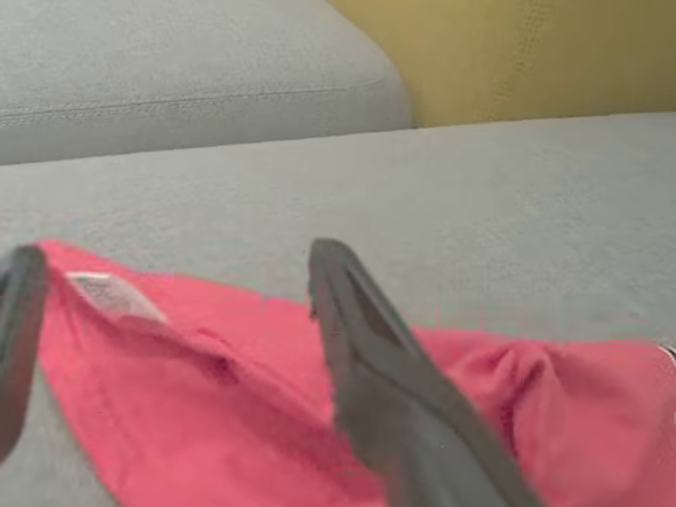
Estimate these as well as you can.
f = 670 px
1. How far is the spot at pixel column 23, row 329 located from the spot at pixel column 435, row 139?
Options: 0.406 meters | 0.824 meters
0.406 meters
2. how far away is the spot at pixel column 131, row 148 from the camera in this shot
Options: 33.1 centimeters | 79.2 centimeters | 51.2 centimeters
51.2 centimeters
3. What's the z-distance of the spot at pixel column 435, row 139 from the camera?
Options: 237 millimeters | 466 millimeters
466 millimeters
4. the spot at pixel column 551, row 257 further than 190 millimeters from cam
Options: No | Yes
Yes
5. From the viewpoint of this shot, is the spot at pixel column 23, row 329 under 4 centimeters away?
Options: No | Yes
No
